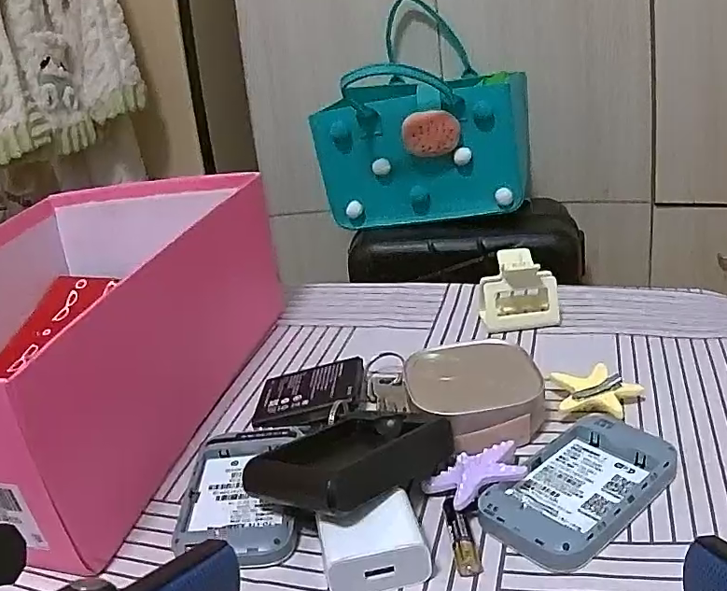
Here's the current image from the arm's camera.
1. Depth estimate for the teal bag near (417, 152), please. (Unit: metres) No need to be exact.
1.00
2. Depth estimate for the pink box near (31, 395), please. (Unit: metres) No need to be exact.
0.26
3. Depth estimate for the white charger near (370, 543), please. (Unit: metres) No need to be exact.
0.27
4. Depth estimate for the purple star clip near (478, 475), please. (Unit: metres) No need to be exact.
0.31
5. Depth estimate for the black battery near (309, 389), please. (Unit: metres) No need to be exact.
0.40
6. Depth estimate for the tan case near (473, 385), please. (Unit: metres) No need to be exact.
0.36
